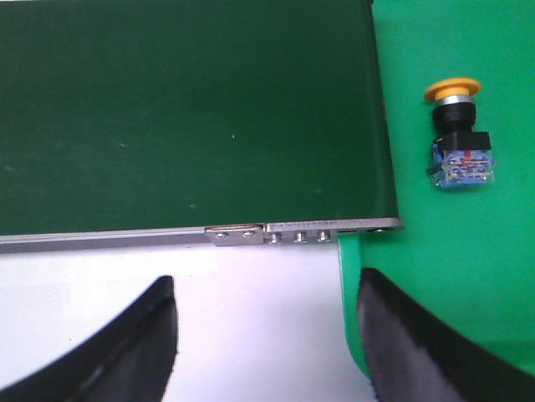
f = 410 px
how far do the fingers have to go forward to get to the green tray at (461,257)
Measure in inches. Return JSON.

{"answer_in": 6.1}

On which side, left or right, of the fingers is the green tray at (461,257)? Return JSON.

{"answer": "right"}

